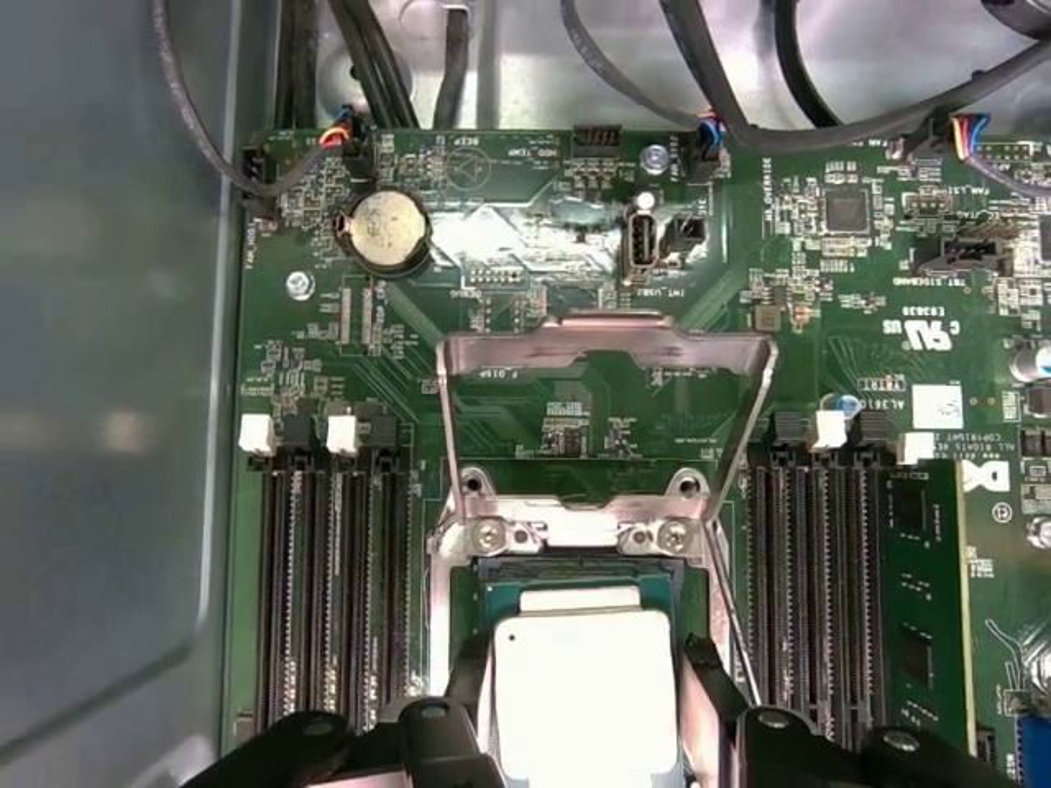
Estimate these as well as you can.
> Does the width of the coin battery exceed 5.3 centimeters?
no
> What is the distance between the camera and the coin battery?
roughly 16.9 centimeters
